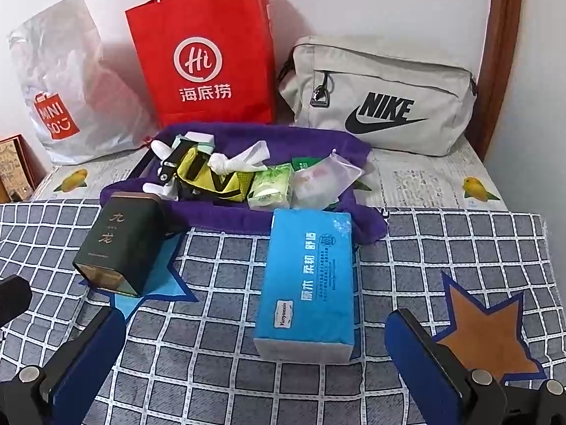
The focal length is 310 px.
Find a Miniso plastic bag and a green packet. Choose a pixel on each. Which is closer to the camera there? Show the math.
Miniso plastic bag: at (84, 113), depth ~ 45.8 cm
Green packet: at (269, 191), depth ~ 39.8 cm
Comparison: 39.8 < 45.8
Closer to the camera: green packet
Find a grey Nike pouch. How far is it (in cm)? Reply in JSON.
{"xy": [399, 97], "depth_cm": 43.8}
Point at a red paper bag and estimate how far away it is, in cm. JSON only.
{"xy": [203, 46], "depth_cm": 44.4}
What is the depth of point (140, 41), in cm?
44.3
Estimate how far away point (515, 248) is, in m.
0.321
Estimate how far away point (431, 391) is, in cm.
6.8
